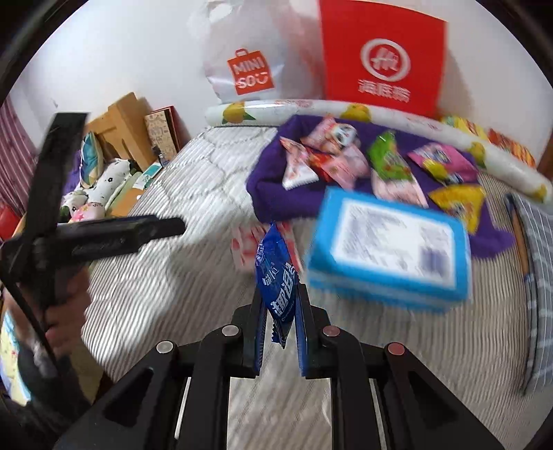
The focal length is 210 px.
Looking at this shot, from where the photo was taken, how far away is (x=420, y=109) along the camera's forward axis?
289 millimetres

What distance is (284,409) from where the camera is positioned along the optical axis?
0.480 ft

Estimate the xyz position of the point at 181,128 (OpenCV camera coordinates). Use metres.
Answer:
(-0.389, -0.418, 0.695)

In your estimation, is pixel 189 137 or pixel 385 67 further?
pixel 189 137

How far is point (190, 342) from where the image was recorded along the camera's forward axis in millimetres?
191

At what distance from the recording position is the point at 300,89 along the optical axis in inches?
13.93

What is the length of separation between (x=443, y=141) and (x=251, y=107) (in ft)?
1.235

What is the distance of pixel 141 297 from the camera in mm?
225

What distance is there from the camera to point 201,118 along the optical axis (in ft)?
2.072

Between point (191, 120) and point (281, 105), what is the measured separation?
1.571 feet

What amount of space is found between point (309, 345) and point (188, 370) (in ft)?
0.157

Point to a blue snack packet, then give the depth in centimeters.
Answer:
(274, 273), 11.6 centimeters

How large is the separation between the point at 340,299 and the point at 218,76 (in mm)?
484

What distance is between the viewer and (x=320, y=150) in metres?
0.316

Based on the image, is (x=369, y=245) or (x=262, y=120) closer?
(x=369, y=245)

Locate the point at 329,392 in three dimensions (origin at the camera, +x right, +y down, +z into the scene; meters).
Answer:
(0.044, 0.142, 0.151)

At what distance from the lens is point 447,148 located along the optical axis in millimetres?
222

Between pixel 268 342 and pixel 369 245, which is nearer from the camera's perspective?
pixel 369 245
